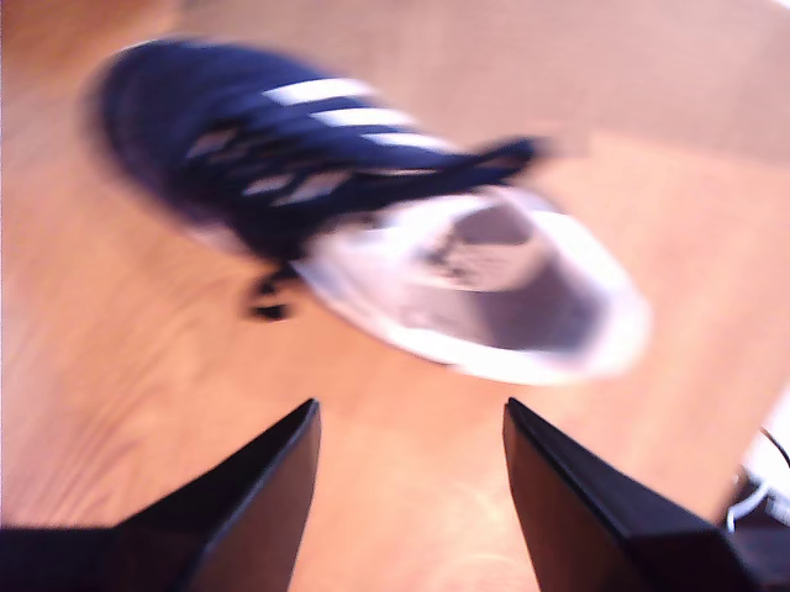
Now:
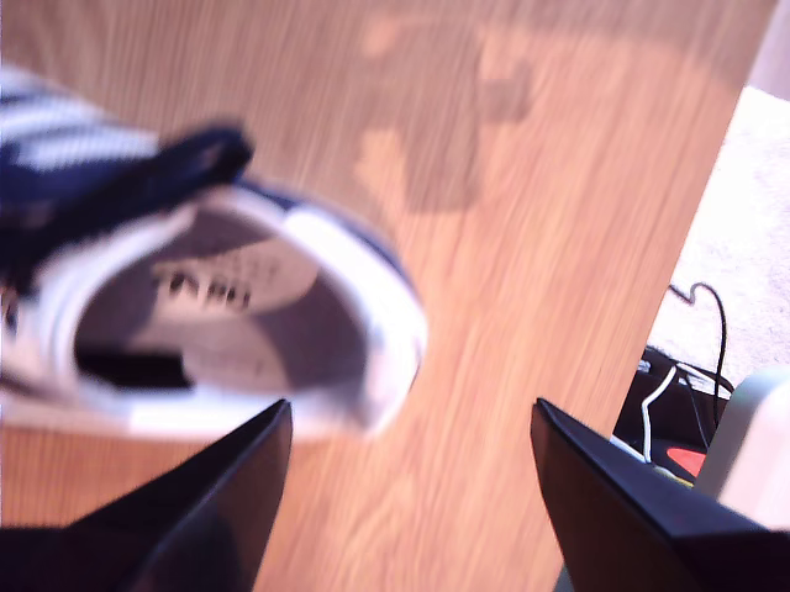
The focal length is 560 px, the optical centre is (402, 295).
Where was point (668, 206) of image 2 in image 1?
out of view
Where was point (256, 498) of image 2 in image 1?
on the gripper
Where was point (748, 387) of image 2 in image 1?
out of view
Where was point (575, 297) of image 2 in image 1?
[730, 338]
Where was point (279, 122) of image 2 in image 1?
hidden
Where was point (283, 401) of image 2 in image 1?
on the gripper
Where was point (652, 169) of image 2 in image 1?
out of view
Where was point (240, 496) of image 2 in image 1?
on the gripper
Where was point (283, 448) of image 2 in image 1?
on the gripper
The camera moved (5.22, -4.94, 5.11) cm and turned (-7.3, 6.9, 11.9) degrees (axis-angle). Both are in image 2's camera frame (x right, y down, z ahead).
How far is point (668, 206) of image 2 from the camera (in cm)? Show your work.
Same point in image 1: out of view, so can't triangulate
Depth by eye ≈ 26.0 cm
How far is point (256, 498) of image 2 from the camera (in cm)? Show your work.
Same point in image 1: it moves with the camera, so can't triangulate
Depth by eye ≈ 10.7 cm
